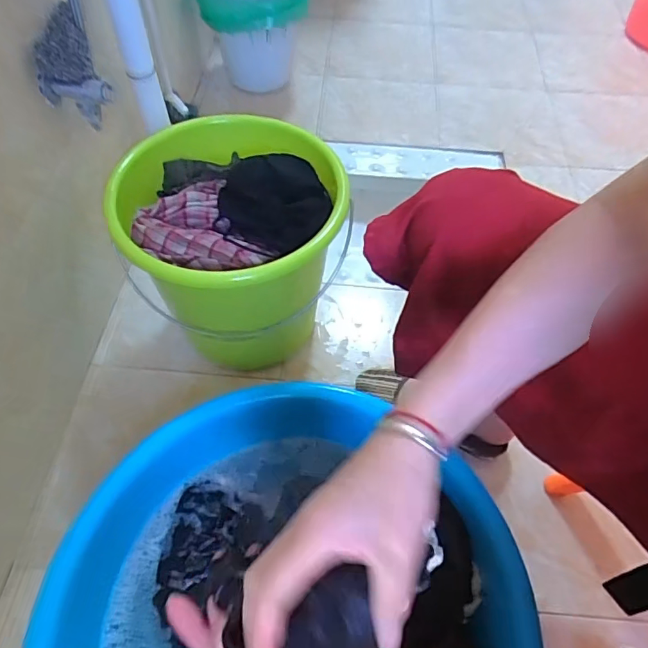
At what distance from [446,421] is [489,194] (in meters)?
0.20

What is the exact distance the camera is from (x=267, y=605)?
27.5 cm

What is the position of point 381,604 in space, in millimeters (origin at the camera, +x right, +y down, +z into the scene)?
(32, 155, 281)

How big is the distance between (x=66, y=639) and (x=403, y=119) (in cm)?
113.7

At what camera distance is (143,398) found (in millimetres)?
814

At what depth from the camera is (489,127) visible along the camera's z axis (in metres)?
1.20

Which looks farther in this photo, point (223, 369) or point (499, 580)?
point (223, 369)

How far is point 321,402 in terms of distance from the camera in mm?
641

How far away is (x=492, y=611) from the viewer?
53.2cm

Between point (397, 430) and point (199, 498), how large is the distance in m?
0.42

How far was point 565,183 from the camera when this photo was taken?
1.10 meters

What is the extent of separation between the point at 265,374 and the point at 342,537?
0.56m

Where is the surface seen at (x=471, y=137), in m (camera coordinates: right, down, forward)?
(0.358, -0.453, 1.168)

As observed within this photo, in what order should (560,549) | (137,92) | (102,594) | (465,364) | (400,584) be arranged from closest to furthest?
(400,584)
(465,364)
(102,594)
(560,549)
(137,92)

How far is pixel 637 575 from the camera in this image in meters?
0.44

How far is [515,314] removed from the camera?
31.5 centimetres

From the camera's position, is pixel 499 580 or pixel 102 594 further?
pixel 102 594

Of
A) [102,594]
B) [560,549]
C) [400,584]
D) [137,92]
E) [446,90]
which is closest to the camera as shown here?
[400,584]

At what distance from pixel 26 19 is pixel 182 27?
1.780ft

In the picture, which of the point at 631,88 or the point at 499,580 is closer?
the point at 499,580

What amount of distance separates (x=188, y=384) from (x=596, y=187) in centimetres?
97.7

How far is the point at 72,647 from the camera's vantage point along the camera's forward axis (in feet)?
1.81

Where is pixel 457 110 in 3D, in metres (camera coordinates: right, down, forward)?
(0.342, -0.549, 1.230)
